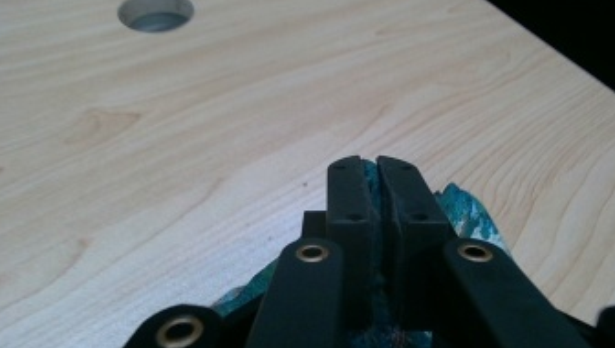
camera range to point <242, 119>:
229 mm
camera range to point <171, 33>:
267 mm
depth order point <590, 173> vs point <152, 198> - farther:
point <590, 173>
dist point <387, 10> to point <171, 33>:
162 mm
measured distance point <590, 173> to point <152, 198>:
246 mm
